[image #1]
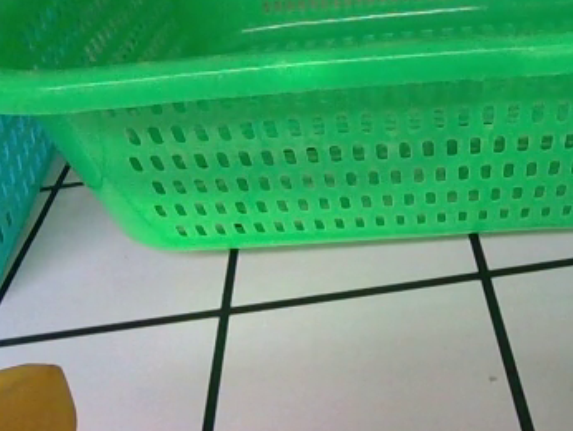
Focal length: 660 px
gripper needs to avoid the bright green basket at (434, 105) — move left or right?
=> left
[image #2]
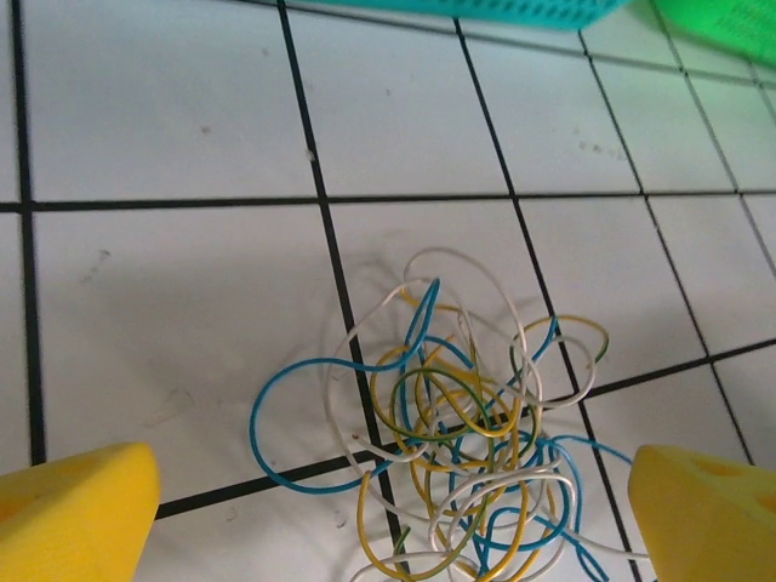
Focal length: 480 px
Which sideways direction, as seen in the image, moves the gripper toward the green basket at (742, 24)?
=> right
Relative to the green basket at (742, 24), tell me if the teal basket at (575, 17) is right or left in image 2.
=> left
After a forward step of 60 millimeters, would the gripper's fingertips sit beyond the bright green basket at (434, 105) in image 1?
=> Nope
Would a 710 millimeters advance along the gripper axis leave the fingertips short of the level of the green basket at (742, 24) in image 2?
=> Nope
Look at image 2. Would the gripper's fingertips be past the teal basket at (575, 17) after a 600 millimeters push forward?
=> Yep
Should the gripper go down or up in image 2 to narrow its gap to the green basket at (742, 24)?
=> up
